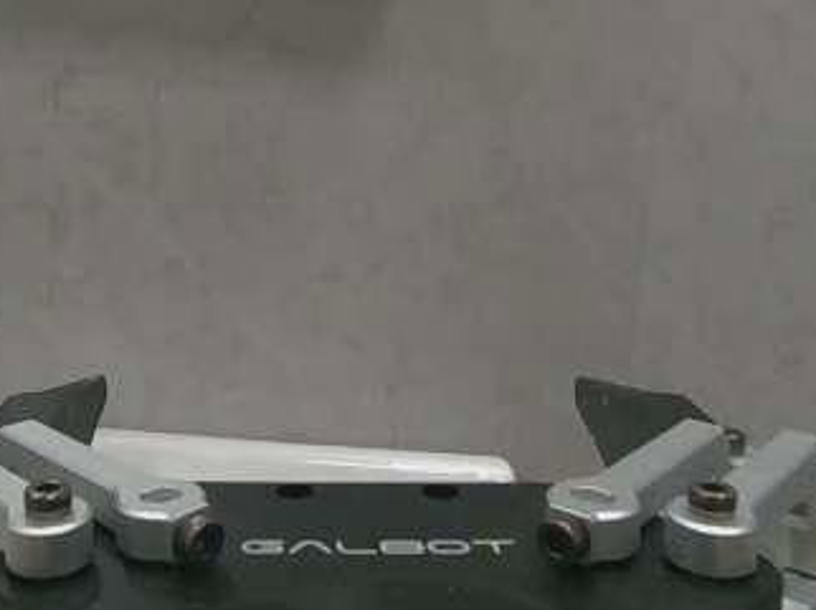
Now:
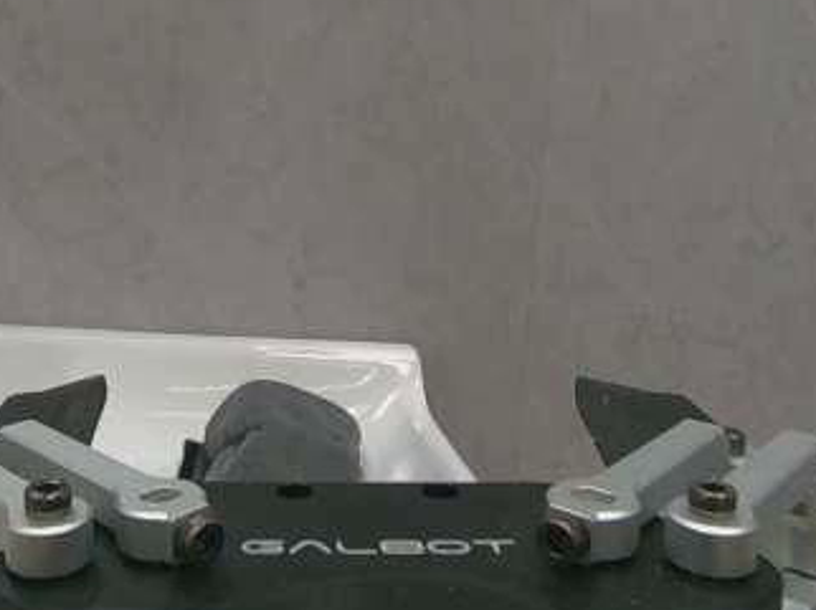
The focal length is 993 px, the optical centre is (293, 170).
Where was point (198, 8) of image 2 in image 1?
[296, 115]
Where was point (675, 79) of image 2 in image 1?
[778, 191]
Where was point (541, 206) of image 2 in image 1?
[638, 318]
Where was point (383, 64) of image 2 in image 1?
[480, 172]
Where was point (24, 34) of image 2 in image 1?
[123, 138]
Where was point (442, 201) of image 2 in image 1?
[537, 311]
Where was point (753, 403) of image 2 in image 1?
out of view
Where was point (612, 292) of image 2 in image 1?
[711, 407]
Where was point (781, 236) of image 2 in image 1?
out of view
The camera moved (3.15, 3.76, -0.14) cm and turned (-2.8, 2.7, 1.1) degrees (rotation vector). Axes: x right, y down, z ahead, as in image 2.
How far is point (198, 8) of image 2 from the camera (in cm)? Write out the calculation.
Same point in image 1: (296, 115)
Lens distortion: small
With the camera's turn undone = (296, 115) rotated by (2.8, -2.7, -1.1) degrees = (248, 66)
Disparity in y = 66 - 8 = 58 px
Pixels from centre = 66 - 170 = -104 px
Depth = (focal length × move down - pixels from centre × move ahead) / disparity = (993 × 3.76 - (-104) × (-0.14)) / 58 = (3733.68 - 14.56) / 58 = 3719.12 / 58 = 64.1 cm
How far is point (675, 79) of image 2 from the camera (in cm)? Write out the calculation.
Same point in image 1: (778, 191)
Lens distortion: small
With the camera's turn undone = (778, 191) rotated by (2.8, -2.7, -1.1) degrees = (721, 134)
Disparity in y = 134 - 79 = 55 px
Pixels from centre = 134 - 170 = -36 px
Depth = (focal length × move down - pixels from centre × move ahead) / disparity = (993 × 3.76 - (-36) × (-0.14)) / 55 = (3733.68 - 5.04) / 55 = 3728.64 / 55 = 67.8 cm
